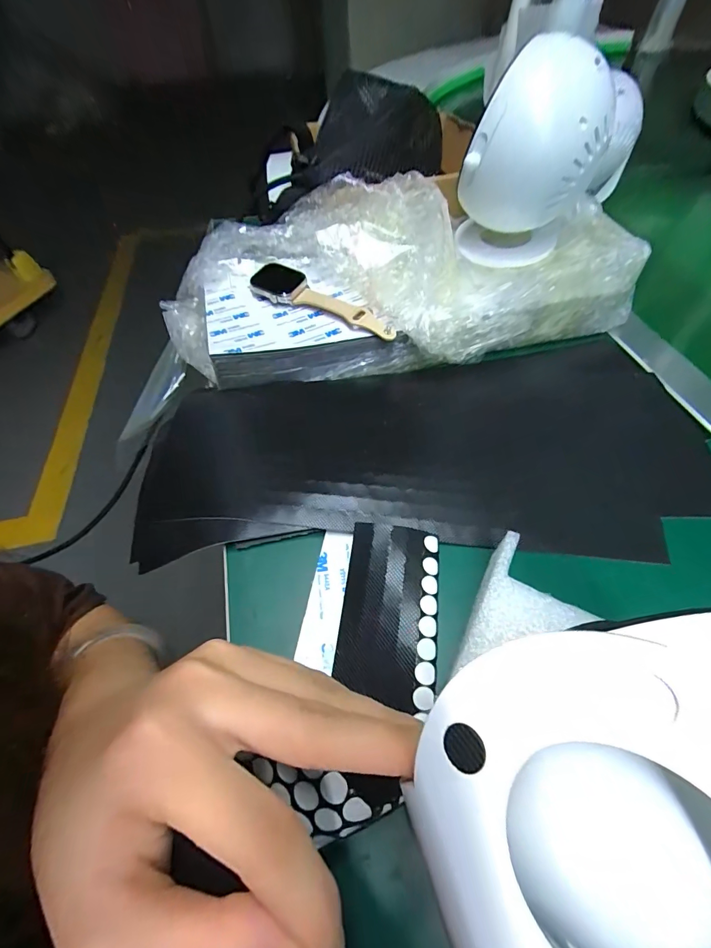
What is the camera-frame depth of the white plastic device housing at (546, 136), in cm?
28.5
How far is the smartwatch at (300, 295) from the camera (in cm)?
30.0
